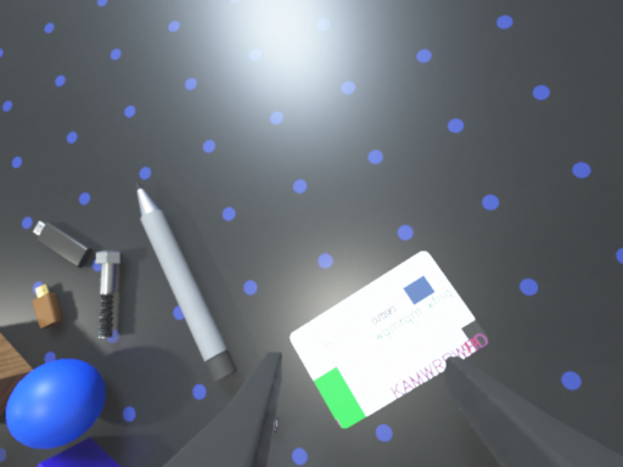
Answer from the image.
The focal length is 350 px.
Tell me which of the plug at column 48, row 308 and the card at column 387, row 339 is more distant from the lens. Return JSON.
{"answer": "plug"}
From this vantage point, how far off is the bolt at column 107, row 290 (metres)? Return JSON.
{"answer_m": 0.206}
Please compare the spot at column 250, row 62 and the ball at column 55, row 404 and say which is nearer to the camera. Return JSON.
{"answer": "ball at column 55, row 404"}
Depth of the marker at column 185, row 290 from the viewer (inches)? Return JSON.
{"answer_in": 7.6}
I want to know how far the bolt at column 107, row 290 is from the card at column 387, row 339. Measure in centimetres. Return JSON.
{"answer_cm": 16.1}
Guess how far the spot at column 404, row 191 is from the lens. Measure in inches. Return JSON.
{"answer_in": 7.5}
